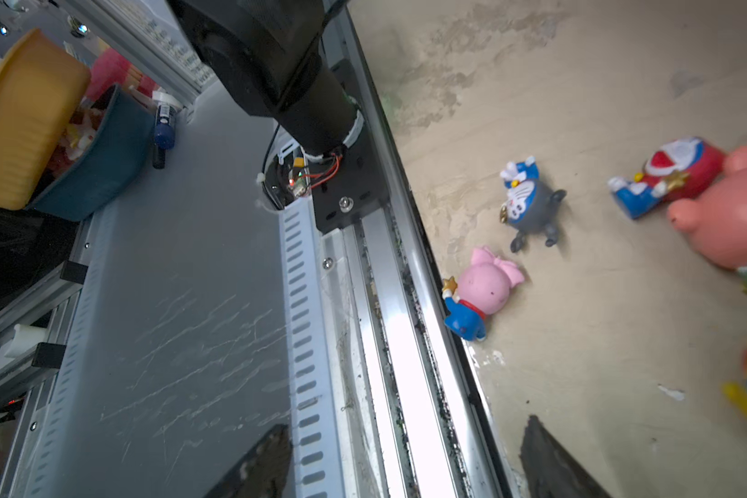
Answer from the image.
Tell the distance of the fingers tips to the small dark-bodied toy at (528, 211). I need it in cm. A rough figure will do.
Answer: about 13 centimeters
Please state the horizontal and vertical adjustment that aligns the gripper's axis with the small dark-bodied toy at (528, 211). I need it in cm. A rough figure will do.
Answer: right by 7 centimeters; up by 4 centimeters
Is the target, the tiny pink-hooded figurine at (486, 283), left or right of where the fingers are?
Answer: right
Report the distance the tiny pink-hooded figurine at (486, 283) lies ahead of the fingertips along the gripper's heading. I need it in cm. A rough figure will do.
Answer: about 9 centimeters
